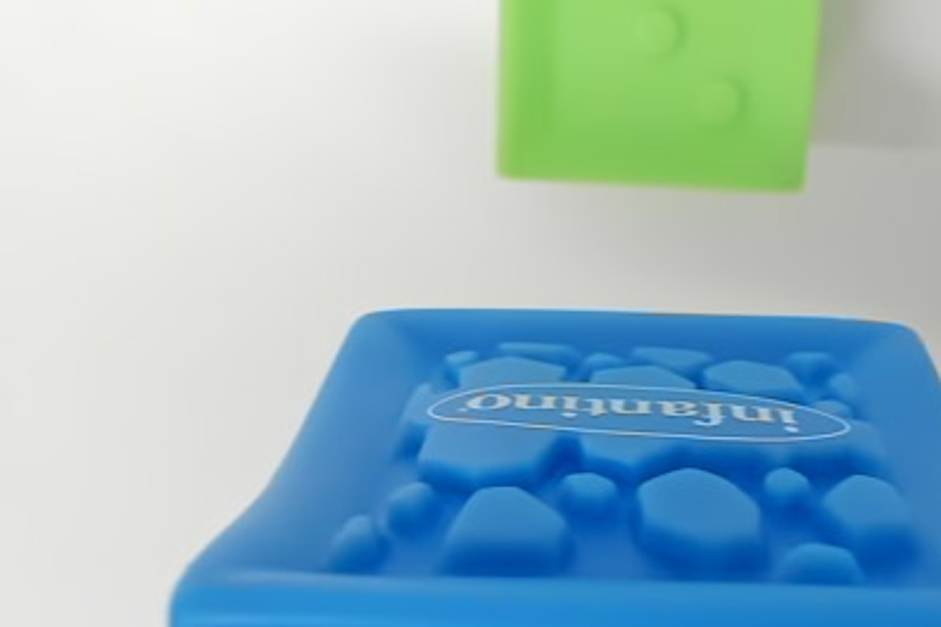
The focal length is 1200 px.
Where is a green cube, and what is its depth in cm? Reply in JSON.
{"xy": [661, 20], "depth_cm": 20.3}
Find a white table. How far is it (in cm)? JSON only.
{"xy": [105, 70], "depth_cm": 25.4}
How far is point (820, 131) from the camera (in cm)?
25.6
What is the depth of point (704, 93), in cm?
20.6
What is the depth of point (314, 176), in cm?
26.0
